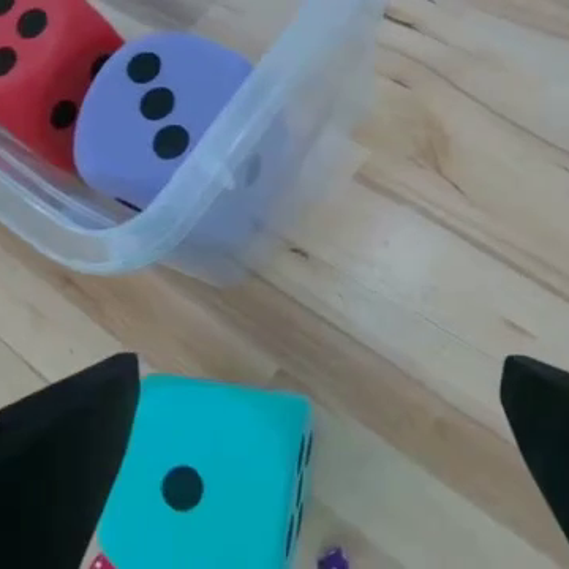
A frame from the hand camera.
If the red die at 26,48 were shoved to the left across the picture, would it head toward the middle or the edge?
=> the edge
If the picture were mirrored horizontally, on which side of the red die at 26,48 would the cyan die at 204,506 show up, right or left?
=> left
